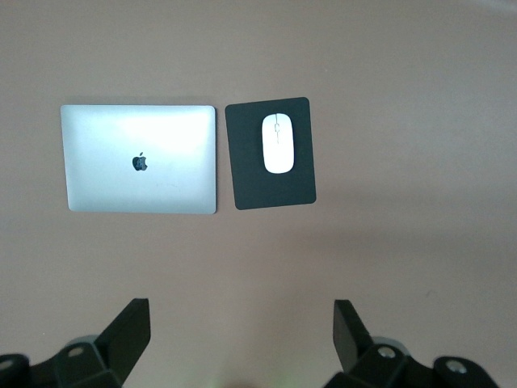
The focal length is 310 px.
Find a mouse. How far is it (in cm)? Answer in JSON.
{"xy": [277, 125], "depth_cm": 59.6}
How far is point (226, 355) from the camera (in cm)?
69.1
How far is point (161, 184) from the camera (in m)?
0.630
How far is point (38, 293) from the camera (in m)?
0.677
